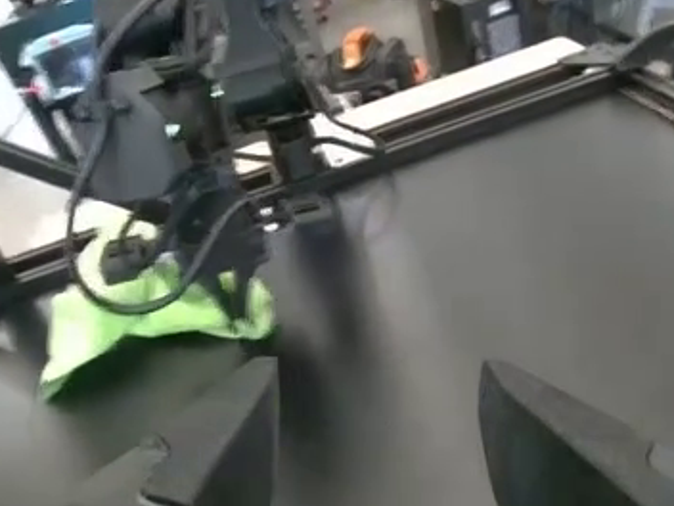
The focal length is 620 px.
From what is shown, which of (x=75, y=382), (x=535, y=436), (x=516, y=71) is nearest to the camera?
(x=535, y=436)

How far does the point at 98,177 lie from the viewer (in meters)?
0.39

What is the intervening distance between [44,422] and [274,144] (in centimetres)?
33.2

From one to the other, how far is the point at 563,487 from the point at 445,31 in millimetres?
2432

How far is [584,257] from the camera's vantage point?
488 millimetres

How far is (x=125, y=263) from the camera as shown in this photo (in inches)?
18.10

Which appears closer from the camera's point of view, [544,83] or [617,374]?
[617,374]

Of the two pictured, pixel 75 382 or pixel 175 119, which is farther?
pixel 75 382

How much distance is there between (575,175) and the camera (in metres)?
0.58

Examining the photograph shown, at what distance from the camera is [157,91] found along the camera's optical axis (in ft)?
1.24

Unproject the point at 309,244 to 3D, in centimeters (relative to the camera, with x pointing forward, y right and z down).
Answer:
(60.3, -2.7, -0.8)

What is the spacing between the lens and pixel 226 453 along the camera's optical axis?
0.07 metres

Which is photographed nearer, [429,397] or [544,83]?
[429,397]

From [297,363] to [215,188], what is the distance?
0.505ft

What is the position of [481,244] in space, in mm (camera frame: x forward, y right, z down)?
(534, 124, -7)

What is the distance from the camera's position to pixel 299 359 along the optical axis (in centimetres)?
48.3

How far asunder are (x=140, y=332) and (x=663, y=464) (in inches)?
19.65

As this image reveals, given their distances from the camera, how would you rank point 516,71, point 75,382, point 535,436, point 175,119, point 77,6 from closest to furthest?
point 535,436, point 175,119, point 75,382, point 516,71, point 77,6

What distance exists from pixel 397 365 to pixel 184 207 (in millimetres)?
189

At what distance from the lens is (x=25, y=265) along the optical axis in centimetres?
69.4

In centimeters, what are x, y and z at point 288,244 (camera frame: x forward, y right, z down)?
(61.2, -4.9, -0.8)

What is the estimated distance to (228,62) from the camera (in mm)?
571

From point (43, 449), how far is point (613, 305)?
17.68 inches
